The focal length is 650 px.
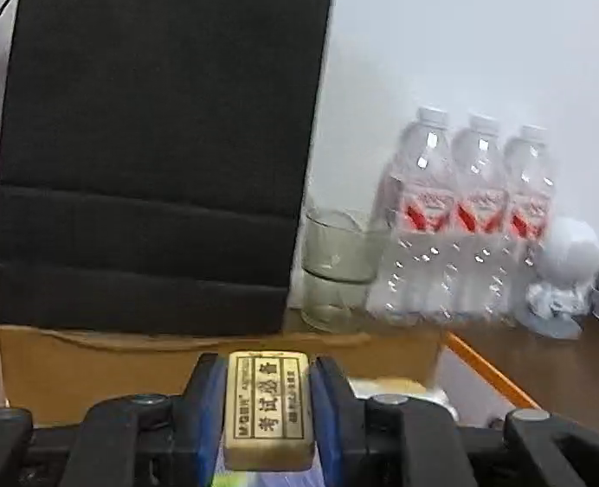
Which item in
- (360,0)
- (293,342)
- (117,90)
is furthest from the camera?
(360,0)

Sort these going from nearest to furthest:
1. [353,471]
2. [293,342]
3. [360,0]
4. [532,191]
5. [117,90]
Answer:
1. [353,471]
2. [293,342]
3. [117,90]
4. [360,0]
5. [532,191]

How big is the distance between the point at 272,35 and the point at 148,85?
107 millimetres

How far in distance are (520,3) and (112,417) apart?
0.691 meters

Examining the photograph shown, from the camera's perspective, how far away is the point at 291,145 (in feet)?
1.715

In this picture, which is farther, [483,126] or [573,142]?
[573,142]

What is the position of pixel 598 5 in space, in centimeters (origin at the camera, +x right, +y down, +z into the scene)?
(36.2, -28.0, 67.9)

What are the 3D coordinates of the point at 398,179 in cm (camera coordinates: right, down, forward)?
(10.1, -6.5, 65.2)

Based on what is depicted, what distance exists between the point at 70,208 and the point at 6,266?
0.247 feet

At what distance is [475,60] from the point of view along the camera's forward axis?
0.665 m

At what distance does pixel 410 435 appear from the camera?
9.3 centimetres

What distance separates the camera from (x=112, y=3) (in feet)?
1.548

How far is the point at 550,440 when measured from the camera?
87mm

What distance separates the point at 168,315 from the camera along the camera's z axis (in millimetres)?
544

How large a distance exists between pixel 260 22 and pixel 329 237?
228 mm

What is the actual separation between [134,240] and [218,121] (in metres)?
0.119

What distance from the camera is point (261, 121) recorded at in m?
0.515

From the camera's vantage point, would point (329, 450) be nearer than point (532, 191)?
Yes

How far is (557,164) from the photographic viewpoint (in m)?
0.731

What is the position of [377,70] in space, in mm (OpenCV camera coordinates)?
(81, -177, 645)

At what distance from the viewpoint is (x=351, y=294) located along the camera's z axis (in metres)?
0.648

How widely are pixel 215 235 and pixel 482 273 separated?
32.4cm

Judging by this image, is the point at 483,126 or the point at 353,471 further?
the point at 483,126
